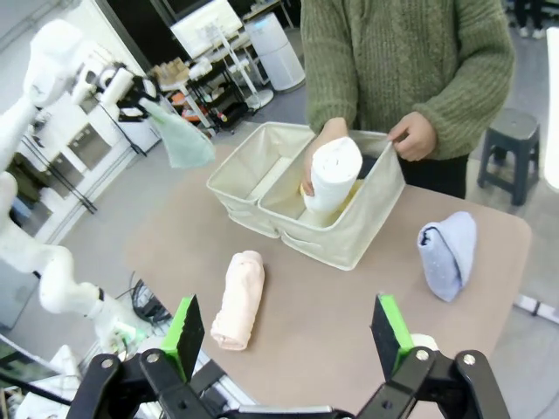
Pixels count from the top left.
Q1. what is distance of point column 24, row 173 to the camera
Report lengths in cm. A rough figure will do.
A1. 303 cm

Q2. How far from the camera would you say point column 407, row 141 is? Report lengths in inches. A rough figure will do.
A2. 22 in

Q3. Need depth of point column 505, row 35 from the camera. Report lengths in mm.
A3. 429 mm

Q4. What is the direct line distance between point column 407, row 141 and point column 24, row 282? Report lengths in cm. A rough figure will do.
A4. 459 cm

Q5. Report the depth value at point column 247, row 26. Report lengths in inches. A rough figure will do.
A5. 115 in

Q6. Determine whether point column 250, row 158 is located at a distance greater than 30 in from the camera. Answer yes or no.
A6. yes

